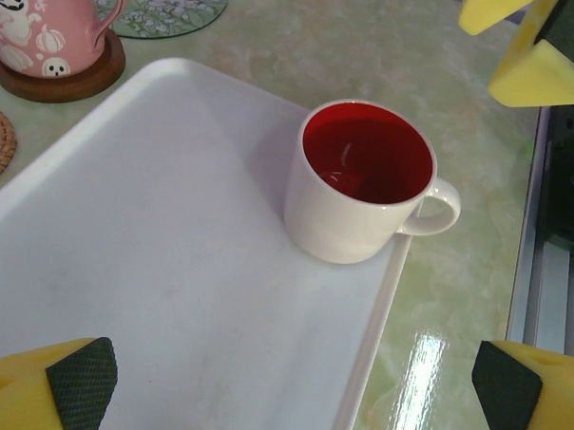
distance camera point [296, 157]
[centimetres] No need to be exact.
22 cm.
